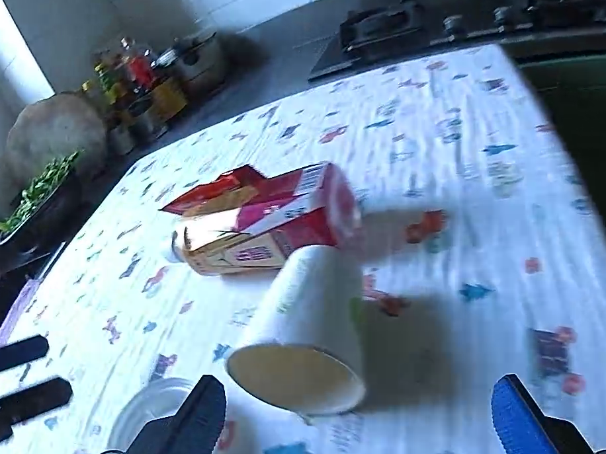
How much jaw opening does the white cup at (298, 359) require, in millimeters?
62 mm

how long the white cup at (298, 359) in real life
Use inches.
3.8 in

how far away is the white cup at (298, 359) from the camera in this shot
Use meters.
0.192 m

